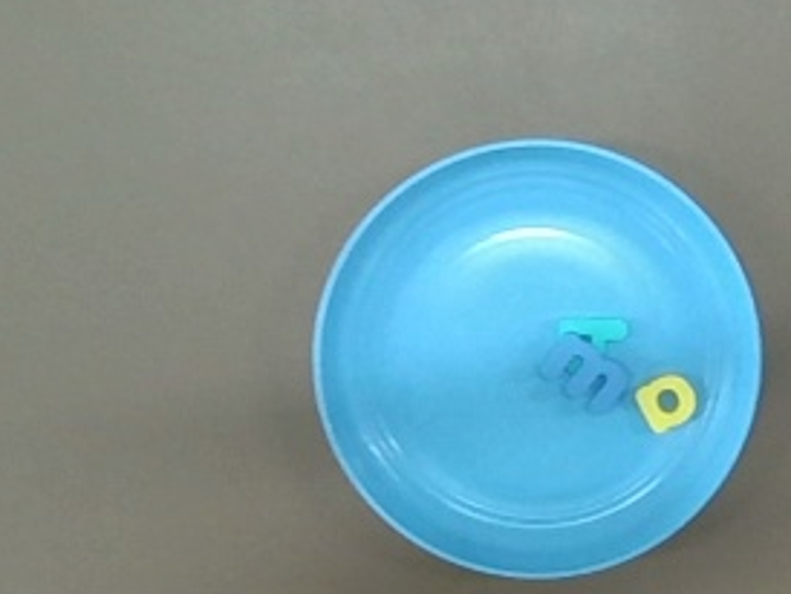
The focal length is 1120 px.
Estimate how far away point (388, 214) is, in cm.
48.2
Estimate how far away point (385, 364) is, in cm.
50.8
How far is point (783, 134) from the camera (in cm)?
49.4
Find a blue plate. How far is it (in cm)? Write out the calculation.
Location: (538, 344)
Endpoints: (316, 360), (760, 360)
Span in pixels = 760 - 316 = 444 px
Actual span ≈ 19.6 cm
Distance = focal length × actual span / span in pixels = 1120 × 19.6 / 444 = 49.4 cm
